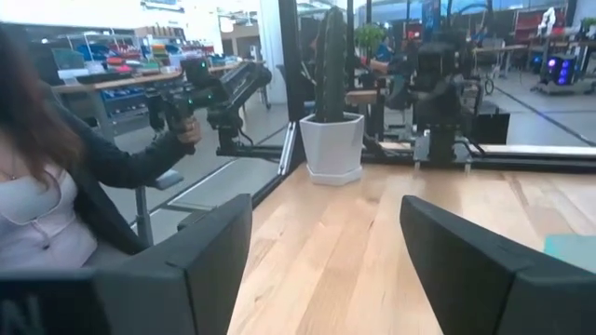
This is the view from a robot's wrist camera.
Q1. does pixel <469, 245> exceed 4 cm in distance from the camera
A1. Yes.

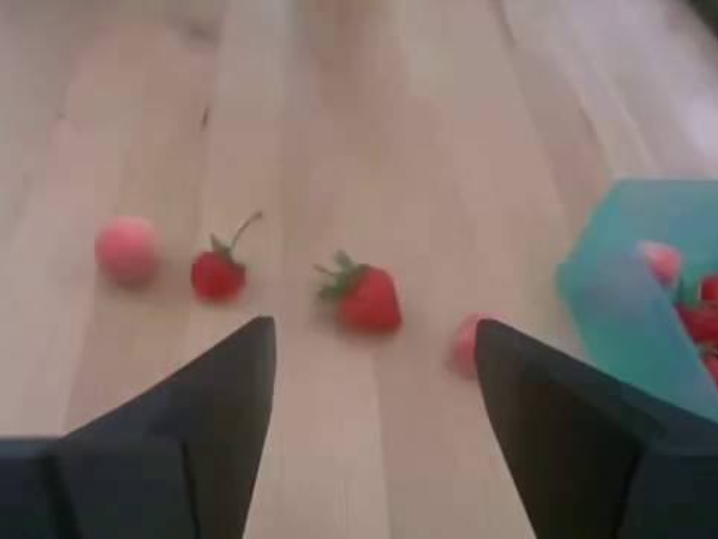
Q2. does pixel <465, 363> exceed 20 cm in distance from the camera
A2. Yes.

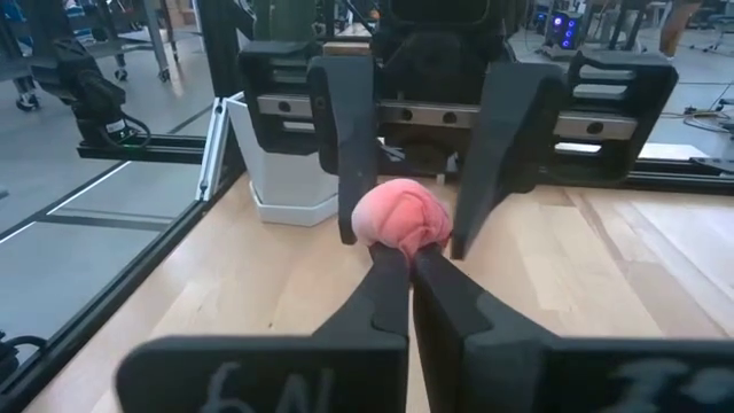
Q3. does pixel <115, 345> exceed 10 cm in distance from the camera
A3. Yes.

